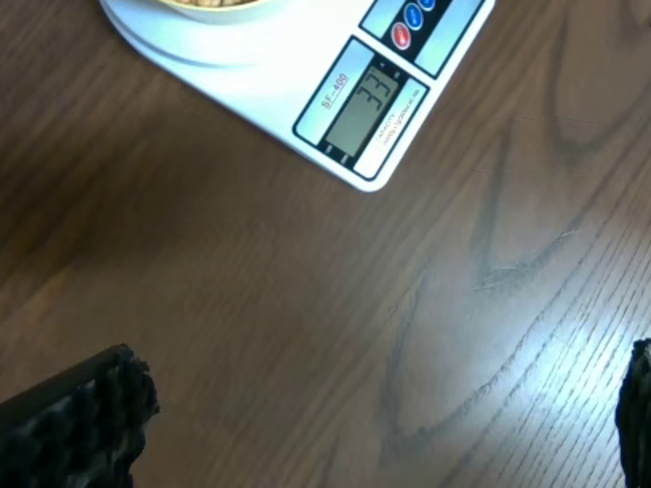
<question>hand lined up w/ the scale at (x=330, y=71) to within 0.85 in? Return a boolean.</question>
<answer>False</answer>
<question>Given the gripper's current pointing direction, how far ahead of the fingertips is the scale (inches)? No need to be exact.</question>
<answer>9 in.</answer>
